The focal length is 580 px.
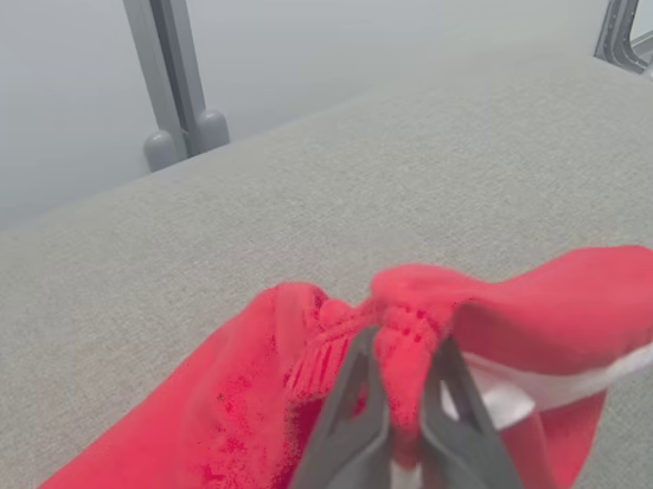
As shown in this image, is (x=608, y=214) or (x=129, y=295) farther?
(x=608, y=214)

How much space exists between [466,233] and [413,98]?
0.223 metres

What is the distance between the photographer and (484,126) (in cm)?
52.4

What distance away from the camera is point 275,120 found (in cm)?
88.8

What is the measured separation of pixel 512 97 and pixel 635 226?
0.211 m

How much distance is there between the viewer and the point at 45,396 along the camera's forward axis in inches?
12.87

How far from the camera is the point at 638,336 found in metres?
0.141

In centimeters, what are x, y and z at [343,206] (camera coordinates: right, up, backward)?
(1.3, 2.8, -43.8)

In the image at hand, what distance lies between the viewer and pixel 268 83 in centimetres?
85.1

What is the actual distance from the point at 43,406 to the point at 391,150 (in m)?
0.315

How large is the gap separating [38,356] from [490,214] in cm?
30.2

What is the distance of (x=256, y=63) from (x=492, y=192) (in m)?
0.483

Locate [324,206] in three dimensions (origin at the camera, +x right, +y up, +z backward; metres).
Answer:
(-0.001, 0.028, -0.440)

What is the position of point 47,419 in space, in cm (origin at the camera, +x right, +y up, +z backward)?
(-14.2, -9.1, -31.5)

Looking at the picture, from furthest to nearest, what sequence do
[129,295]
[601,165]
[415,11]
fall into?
[415,11], [601,165], [129,295]

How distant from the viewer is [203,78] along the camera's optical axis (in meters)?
0.795

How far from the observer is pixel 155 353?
342 millimetres

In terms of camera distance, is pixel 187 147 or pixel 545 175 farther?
pixel 187 147

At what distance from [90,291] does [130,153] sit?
42.6cm

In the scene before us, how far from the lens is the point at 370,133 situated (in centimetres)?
52.5

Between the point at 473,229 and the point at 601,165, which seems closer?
the point at 473,229

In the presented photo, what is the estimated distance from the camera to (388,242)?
0.402 m

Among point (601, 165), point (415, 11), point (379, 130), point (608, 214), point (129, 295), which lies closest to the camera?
point (129, 295)
